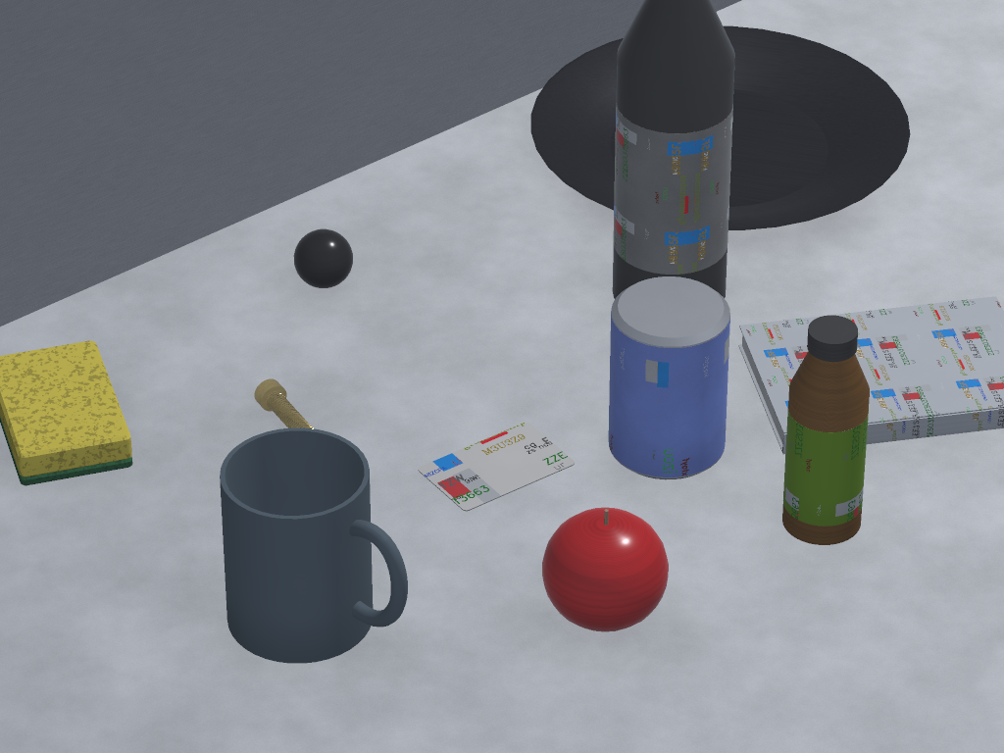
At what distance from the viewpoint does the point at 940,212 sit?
2.775m

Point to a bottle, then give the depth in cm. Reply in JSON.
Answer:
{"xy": [827, 436], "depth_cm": 242.9}

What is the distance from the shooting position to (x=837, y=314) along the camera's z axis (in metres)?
2.648

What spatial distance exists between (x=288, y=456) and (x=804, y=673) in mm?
333

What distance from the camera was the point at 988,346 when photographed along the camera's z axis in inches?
103.09

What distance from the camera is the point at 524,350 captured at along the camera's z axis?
2.643 m

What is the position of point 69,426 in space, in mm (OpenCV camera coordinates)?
(-273, 31, 2535)

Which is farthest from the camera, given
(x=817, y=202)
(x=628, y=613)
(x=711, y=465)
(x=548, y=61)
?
(x=548, y=61)

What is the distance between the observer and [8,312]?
13.215ft

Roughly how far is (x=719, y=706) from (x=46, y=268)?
6.094ft

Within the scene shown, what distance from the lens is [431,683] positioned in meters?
2.372

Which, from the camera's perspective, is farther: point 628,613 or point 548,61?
point 548,61

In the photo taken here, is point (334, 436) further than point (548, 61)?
No

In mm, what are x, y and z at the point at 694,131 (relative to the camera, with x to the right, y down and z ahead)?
(124, -157, 2580)

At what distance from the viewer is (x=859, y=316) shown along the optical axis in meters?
2.646

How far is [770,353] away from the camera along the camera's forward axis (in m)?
2.612

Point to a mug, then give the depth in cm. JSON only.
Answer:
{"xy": [302, 546], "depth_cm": 233.5}

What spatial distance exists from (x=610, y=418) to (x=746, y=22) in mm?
541

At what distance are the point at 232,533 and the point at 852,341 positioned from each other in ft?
1.271
